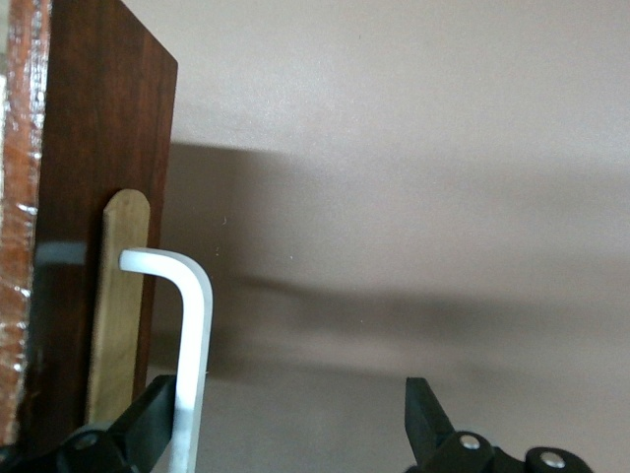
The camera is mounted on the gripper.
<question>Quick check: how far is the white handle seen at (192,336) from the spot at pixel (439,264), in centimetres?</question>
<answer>19.0 centimetres or so.</answer>
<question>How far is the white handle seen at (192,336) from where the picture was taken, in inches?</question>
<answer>Maybe 5.4 inches.</answer>
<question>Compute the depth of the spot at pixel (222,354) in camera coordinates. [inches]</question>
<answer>The spot at pixel (222,354) sits about 11.4 inches away.</answer>
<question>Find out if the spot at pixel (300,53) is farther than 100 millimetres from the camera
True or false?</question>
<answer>True.</answer>
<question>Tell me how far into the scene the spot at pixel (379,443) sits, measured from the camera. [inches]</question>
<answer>The camera is 11.2 inches from the spot at pixel (379,443).</answer>
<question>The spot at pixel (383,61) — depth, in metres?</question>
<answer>I'd estimate 0.264 metres.</answer>
